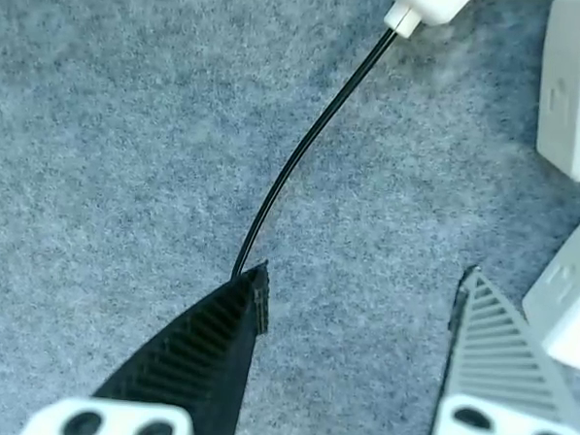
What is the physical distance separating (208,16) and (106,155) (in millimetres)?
77

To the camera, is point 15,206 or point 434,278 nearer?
point 434,278

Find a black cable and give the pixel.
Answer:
[296,157]

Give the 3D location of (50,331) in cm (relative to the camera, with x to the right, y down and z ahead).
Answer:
(-12.8, 6.1, 23.5)

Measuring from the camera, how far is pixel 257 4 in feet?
0.543

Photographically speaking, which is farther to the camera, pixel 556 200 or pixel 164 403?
pixel 556 200

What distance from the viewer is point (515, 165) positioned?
0.157 metres

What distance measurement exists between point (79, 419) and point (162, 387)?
1.6 cm

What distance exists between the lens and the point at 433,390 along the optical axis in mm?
187

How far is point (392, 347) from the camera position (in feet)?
0.613

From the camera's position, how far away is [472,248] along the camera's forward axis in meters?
0.168

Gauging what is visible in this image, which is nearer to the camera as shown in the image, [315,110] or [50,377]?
[315,110]

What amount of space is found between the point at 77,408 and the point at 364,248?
12.5cm

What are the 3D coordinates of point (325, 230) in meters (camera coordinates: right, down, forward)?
(0.015, 0.005, 0.181)

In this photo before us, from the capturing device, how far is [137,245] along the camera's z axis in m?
0.207

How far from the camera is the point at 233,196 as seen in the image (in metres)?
0.188

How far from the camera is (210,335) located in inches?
4.02

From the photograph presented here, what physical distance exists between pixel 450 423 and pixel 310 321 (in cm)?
12.2
